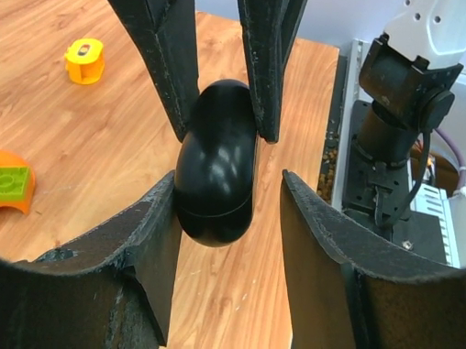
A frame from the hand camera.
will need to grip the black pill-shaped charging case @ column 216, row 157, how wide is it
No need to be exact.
Roughly 2 cm.
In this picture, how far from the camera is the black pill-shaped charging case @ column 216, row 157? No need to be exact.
Depth: 12 cm.
